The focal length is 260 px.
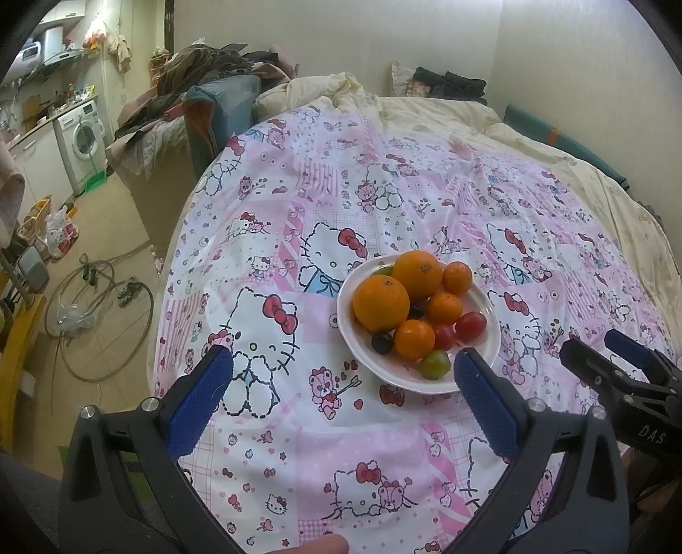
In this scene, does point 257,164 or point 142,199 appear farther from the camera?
point 142,199

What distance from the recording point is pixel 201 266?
0.321 m

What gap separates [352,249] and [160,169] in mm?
617

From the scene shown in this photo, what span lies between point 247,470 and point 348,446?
9.0cm

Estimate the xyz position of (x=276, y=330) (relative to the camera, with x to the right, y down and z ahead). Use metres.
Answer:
(-0.066, 0.057, 0.253)

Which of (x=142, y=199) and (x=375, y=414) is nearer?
(x=375, y=414)

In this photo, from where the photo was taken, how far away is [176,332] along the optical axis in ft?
0.889

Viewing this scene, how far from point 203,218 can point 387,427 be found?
381mm

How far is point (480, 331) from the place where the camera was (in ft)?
0.891

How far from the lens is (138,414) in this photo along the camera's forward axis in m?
0.053

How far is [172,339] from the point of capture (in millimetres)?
270

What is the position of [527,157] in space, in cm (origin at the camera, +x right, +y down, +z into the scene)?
(73.8, -46.4, 78.0)

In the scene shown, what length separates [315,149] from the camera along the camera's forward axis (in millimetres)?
537

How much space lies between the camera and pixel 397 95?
4.202 feet

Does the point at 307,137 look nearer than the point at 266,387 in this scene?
No

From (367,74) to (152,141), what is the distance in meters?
1.279

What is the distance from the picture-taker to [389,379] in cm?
22.1

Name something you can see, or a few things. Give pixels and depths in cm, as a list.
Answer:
- pink cartoon-cat bedsheet (298, 238): 34.7 cm
